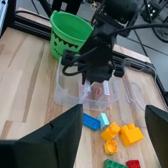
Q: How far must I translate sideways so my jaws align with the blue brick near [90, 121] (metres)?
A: Laterally, the blue brick near [90, 121] lies away from the gripper tips by 0.040 metres to the left.
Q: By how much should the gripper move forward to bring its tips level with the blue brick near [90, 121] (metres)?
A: The axial distance from the jaws to the blue brick near [90, 121] is 0.292 metres.
